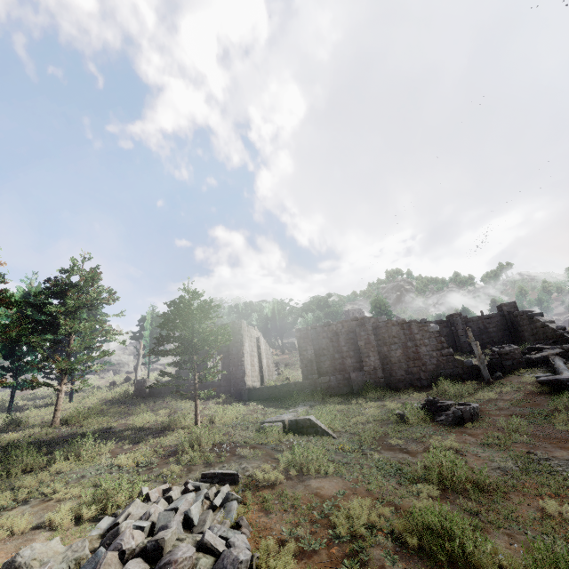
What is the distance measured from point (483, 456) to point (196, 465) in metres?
9.91

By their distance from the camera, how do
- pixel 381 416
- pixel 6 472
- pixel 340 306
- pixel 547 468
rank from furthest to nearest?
pixel 340 306 > pixel 381 416 > pixel 6 472 > pixel 547 468

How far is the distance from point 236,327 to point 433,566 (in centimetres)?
2173

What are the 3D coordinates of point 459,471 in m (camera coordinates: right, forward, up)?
(5.06, 8.24, -5.42)

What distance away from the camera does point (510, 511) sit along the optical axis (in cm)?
682

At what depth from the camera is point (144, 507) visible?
6.75m

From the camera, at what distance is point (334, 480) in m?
8.39

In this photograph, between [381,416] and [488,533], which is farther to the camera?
[381,416]

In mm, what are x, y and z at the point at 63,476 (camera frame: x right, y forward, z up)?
(-7056, 9086, -6147)

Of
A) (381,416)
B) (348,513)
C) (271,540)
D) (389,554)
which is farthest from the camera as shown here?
(381,416)

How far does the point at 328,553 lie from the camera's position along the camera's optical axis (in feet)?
18.1

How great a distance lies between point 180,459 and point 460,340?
28580mm

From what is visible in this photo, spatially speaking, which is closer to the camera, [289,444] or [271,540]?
[271,540]

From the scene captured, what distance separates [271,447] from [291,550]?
552 centimetres

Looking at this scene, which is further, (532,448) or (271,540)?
(532,448)

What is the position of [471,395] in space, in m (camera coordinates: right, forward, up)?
(11.22, 17.06, -6.64)

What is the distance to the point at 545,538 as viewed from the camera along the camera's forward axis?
5848mm

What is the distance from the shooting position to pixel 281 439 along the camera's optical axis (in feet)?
39.2

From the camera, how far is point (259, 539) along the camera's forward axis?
235 inches

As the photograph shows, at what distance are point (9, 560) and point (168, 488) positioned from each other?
3324 mm

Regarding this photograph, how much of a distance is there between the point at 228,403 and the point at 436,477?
52.6ft

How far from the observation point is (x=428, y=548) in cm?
538

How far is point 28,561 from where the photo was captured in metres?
4.70
